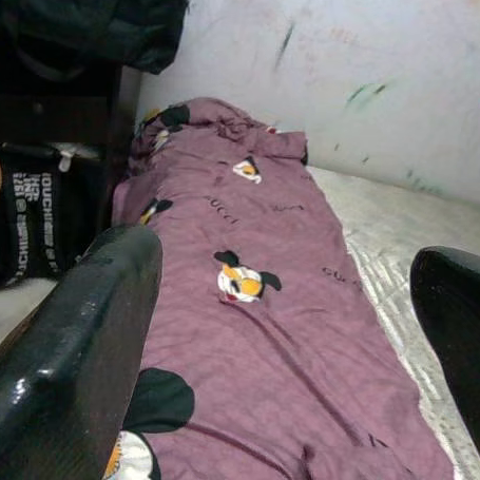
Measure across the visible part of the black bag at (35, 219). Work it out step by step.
Real size ≈ 35.2 cm
Opposite edges: (10, 284), (60, 155)
Size in pixels = √((60 − 10)² + (284 − 155)²) = 138 px
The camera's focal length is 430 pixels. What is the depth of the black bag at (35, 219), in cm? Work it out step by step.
Distance from the camera = focal length × real size / size in pixels = 430 × 35.2 / 138 = 109.7 cm
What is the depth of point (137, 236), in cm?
9.0
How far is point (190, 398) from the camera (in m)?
0.512
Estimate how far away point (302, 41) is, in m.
1.281
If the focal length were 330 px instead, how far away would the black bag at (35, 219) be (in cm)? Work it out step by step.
Distance from the camera = focal length × real size / size in pixels = 330 × 35.2 / 138 = 84.2 cm
